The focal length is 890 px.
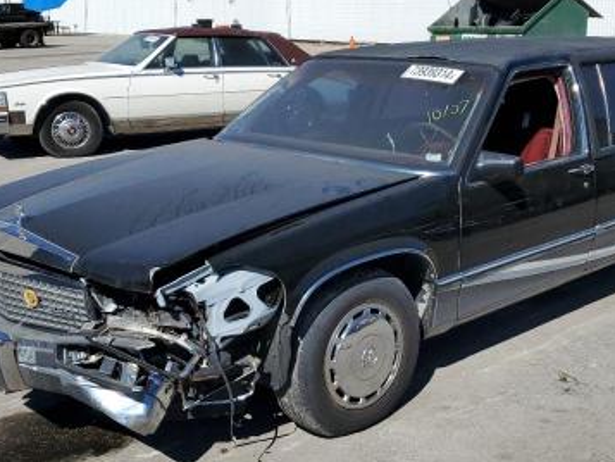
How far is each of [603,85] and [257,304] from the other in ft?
8.86

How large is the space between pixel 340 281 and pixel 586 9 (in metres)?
12.0

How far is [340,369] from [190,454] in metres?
0.76

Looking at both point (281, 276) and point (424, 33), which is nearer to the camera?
point (281, 276)

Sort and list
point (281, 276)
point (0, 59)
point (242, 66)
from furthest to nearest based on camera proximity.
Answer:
point (0, 59), point (242, 66), point (281, 276)

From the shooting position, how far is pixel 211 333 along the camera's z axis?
334 centimetres

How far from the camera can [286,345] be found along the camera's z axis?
355 centimetres

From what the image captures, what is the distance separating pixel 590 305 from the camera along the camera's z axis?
223 inches

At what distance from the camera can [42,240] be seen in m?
3.75

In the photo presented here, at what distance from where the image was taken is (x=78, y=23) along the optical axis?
51.5 m

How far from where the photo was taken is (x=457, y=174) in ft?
13.8

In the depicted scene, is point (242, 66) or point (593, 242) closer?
point (593, 242)

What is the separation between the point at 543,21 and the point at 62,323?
37.3 ft

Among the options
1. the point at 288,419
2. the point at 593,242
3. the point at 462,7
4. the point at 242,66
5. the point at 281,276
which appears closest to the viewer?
the point at 281,276

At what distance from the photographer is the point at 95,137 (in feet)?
37.5

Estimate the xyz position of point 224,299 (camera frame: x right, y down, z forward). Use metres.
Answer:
(-0.31, 0.26, 3.36)

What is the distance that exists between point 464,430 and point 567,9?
11382 mm

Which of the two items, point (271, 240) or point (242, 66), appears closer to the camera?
point (271, 240)

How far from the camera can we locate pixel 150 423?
334 centimetres

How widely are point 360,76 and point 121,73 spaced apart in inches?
271

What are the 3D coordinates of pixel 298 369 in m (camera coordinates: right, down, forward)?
(-0.03, 0.57, 3.67)

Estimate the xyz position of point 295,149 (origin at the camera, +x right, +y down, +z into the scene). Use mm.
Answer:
(-61, -432, 4751)

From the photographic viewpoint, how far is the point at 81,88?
11.1 metres
